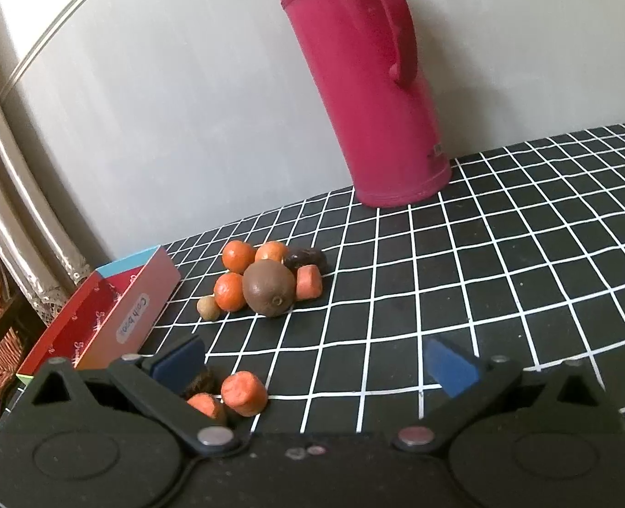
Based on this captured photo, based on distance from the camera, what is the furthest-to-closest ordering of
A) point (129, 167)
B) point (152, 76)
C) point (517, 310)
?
1. point (129, 167)
2. point (152, 76)
3. point (517, 310)

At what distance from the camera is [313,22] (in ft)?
1.001

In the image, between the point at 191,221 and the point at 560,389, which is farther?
the point at 191,221

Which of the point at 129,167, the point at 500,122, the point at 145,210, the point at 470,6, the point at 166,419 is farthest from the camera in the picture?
the point at 145,210

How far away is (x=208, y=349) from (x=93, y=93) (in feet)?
1.846

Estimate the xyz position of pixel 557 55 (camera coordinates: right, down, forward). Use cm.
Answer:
(35.7, -29.3, 33.6)

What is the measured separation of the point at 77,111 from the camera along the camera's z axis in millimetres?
539

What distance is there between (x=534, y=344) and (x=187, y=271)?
44.9 centimetres

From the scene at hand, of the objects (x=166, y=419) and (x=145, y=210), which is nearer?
(x=166, y=419)

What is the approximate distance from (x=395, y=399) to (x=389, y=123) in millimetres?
282

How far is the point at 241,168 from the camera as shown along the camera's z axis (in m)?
0.558

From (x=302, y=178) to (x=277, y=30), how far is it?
0.244m

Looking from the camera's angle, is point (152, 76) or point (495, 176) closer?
point (495, 176)

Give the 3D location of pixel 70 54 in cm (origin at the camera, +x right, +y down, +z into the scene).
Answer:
(-49.1, -40.5, 46.5)

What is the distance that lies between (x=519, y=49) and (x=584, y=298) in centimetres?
37.4

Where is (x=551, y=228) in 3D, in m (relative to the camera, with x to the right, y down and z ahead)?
(0.223, -0.024, 0.260)

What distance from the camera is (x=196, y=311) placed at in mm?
383

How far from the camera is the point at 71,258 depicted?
67.2 centimetres

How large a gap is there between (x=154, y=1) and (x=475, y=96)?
1.746ft

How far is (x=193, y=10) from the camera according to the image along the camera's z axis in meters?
0.410

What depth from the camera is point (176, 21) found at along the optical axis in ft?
1.387

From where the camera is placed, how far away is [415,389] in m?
0.202

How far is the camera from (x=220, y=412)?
8.68 inches
